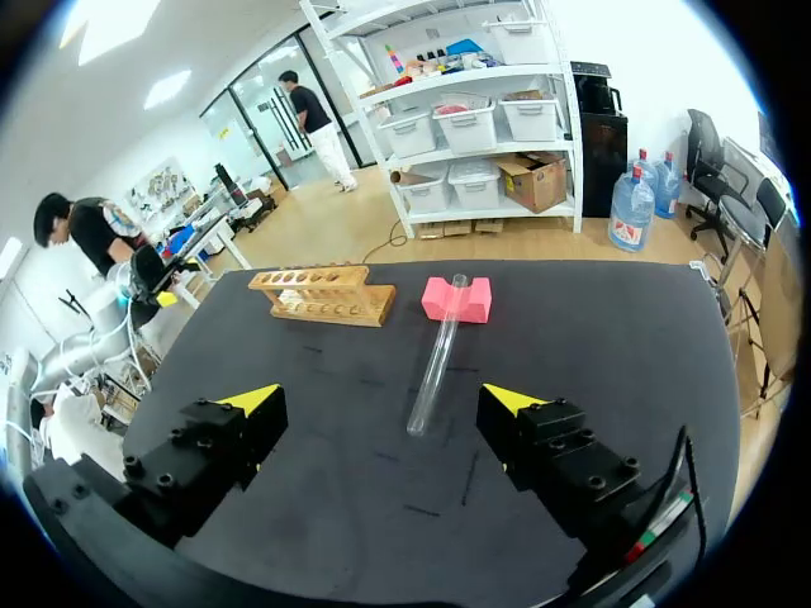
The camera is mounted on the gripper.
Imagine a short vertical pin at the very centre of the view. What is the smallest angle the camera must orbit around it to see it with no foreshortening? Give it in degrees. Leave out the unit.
45

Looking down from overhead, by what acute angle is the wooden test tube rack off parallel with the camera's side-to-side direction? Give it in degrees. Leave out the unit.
18

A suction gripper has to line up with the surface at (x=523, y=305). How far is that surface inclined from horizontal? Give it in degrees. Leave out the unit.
0

